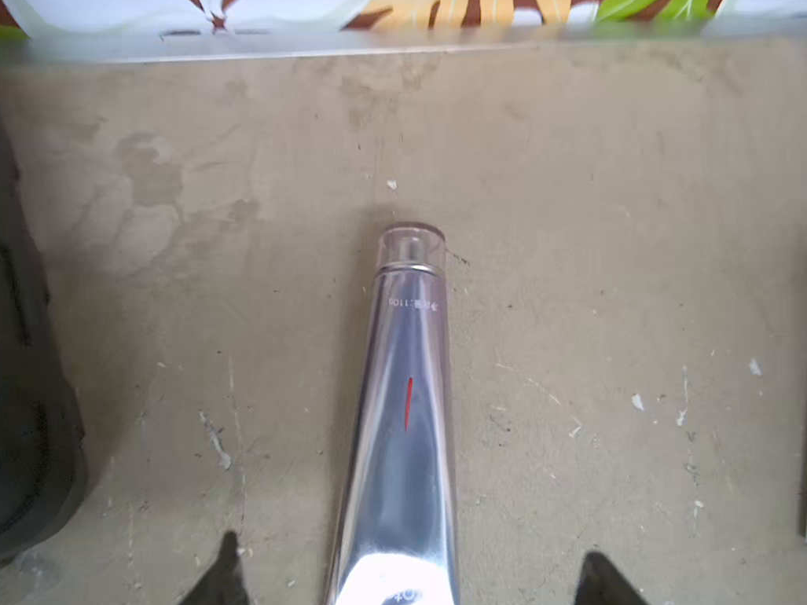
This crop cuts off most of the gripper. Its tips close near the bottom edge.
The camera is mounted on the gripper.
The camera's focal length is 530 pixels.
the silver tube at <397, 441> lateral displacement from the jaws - left by 0.3 in
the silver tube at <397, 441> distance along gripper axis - 4.1 in
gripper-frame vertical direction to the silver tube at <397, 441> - down
